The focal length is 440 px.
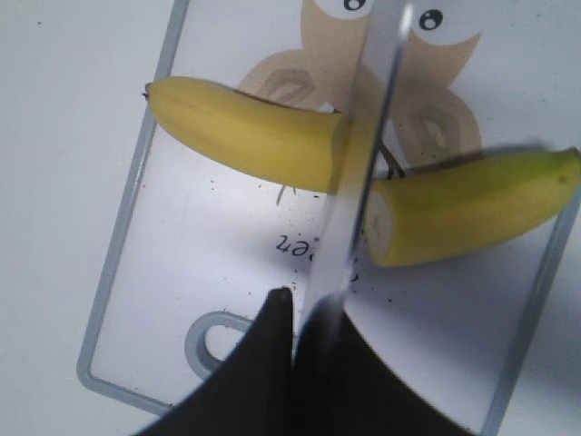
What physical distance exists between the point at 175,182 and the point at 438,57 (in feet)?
0.475

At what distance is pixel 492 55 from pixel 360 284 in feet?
0.413

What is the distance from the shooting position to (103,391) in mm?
255

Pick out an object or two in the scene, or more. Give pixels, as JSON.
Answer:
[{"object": "blade", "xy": [358, 173]}]

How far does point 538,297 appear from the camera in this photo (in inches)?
8.68

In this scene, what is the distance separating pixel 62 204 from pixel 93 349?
83 millimetres

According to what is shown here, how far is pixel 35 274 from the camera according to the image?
257 millimetres

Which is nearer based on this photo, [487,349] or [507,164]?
[507,164]

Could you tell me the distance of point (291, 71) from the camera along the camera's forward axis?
0.724ft

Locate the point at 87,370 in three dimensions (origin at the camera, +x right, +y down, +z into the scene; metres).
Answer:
(-0.116, 0.093, 0.254)

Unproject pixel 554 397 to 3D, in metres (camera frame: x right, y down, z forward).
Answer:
(0.132, 0.097, 0.227)

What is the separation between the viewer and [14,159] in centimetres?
25.0

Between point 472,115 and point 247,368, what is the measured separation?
0.177m

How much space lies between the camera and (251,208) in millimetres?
232

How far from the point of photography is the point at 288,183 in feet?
0.652

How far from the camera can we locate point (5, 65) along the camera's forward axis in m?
0.245

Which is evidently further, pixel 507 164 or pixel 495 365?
pixel 495 365

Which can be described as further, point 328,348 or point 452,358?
point 452,358
